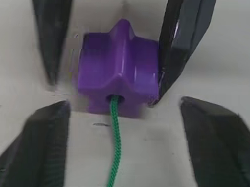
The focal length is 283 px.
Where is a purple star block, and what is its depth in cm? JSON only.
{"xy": [118, 75], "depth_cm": 10.1}
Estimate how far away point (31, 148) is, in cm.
6.7
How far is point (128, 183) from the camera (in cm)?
10.4
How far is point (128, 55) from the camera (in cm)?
10.9
